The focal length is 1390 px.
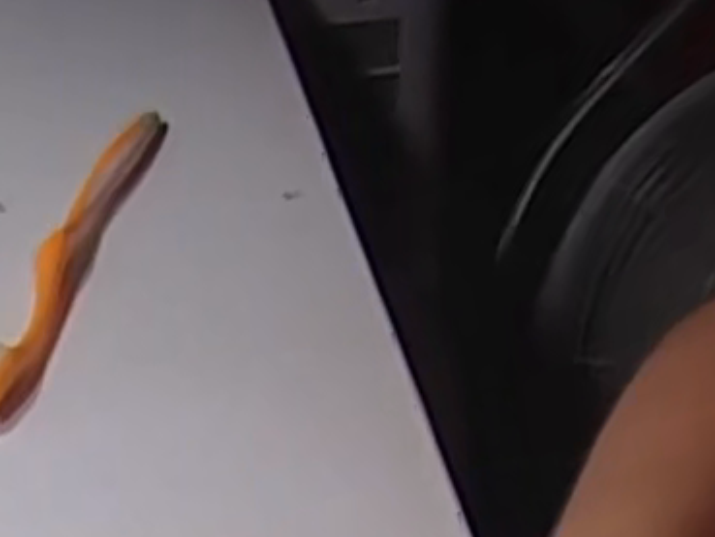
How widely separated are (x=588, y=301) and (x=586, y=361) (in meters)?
0.044

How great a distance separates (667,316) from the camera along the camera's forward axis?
105.5 centimetres

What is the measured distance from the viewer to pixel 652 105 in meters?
1.058

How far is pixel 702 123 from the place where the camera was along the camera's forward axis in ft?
3.294

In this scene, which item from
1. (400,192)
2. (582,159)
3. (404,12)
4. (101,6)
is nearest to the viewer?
(101,6)

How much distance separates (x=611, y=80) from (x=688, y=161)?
0.087 metres

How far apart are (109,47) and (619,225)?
16.57 inches

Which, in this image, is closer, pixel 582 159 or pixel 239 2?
pixel 239 2

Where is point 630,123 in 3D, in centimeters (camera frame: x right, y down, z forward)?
(20.7, -11.0, 105.9)

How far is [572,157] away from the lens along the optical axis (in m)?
1.057

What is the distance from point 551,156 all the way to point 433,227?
0.394 ft

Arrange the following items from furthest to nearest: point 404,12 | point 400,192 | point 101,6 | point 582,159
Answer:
point 582,159, point 400,192, point 404,12, point 101,6

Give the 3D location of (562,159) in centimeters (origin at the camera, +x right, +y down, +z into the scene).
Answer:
(15.5, -8.2, 105.6)

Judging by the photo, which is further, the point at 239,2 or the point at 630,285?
the point at 630,285

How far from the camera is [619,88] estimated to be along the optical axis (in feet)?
3.434

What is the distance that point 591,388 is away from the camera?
1.045 m

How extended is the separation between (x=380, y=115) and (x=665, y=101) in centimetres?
26.4

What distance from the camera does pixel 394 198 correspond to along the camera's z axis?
96.1cm

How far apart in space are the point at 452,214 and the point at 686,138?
17.7 centimetres

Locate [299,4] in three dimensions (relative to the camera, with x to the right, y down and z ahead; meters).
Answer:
(-0.035, -0.157, 0.826)

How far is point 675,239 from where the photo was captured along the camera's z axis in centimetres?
103.0

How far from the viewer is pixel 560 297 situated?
1.047 meters

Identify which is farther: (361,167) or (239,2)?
(361,167)
